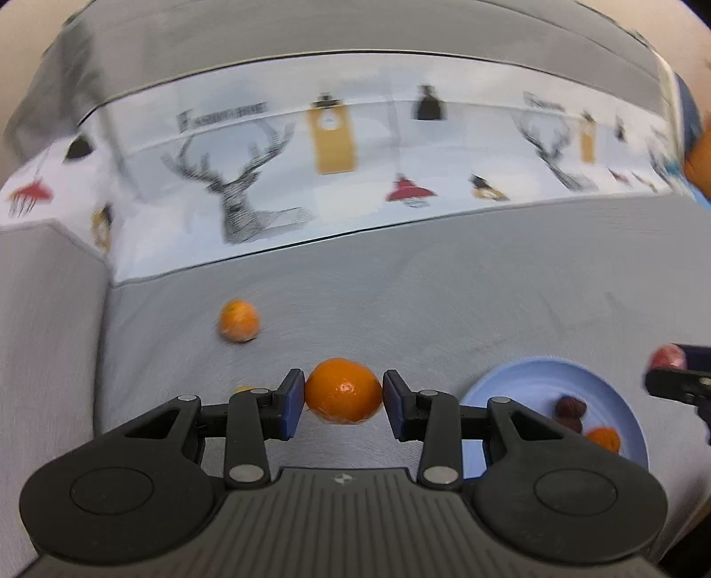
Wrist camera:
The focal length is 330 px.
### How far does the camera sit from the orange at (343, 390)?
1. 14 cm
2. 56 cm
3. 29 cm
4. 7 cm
1. 14 cm

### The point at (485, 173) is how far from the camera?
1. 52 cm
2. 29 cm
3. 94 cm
1. 52 cm

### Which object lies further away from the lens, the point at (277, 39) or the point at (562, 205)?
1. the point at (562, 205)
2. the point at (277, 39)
1. the point at (562, 205)

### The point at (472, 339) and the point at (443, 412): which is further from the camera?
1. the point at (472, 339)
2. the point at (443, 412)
1. the point at (472, 339)

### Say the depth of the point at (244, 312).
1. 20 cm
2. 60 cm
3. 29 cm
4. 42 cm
3. 29 cm

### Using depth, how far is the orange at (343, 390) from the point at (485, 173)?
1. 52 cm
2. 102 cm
1. 52 cm

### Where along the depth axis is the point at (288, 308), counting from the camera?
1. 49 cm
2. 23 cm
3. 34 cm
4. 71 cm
3. 34 cm

